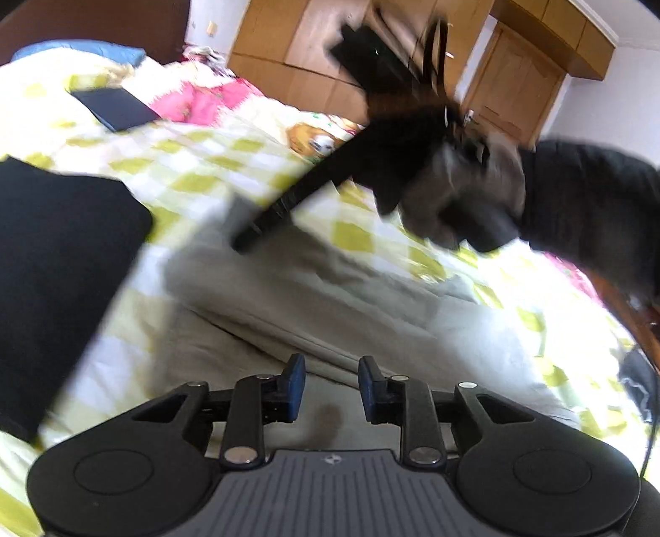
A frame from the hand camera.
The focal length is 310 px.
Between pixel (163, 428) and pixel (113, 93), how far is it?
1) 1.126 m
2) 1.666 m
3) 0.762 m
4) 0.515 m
3
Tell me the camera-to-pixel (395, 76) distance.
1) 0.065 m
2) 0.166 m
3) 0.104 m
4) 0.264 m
2
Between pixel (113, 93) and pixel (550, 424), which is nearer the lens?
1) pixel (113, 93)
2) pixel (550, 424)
2
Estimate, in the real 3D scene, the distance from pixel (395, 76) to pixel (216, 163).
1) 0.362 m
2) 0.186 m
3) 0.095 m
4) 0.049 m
1
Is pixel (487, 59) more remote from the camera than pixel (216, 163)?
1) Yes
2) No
1
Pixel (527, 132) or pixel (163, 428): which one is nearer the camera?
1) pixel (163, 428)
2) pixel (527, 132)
1
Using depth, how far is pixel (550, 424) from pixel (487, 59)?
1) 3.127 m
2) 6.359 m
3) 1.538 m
1
